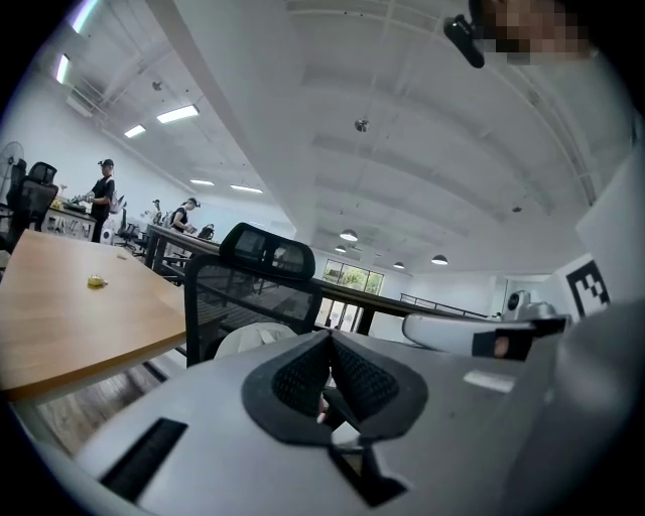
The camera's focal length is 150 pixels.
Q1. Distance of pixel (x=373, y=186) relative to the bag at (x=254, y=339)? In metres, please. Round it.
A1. Best guess: 4.33 metres.

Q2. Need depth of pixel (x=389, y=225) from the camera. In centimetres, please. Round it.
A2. 530 centimetres or so.

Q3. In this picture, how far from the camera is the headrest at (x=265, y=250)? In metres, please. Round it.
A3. Roughly 0.56 metres from the viewpoint.

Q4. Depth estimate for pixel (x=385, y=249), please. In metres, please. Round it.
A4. That's 6.68 metres.

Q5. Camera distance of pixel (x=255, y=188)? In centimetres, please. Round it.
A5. 454 centimetres from the camera.

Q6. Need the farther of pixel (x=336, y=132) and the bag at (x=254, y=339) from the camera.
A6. Farther: pixel (x=336, y=132)

